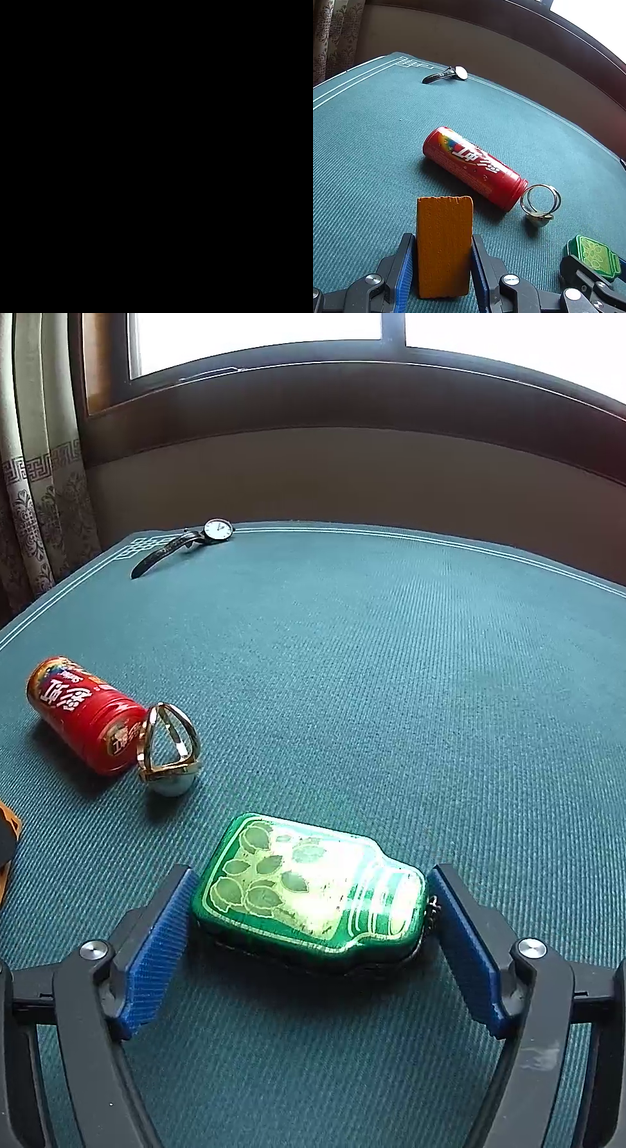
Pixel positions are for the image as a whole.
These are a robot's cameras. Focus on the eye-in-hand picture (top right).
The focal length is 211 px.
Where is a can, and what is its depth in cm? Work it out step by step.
Location: (474, 167)
Edge pixels: (428, 135), (519, 198)
Apparent size = sqrt((519 - 428)^2 + (198 - 135)^2) = 111 px
Real size: about 8.9 cm
Depth = focal length * real size / apparent size = 211 * 8.9 / 111 = 16.9 cm
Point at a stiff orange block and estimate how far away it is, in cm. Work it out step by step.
Location: (444, 246)
Edge pixels: (416, 247), (471, 247)
Apparent size = 471 - 416 = 55 px
Real size: about 2.9 cm
Depth = focal length * real size / apparent size = 211 * 2.9 / 55 = 11.1 cm
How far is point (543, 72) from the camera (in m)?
0.512
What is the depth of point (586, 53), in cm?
42.7
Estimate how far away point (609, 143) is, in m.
0.566
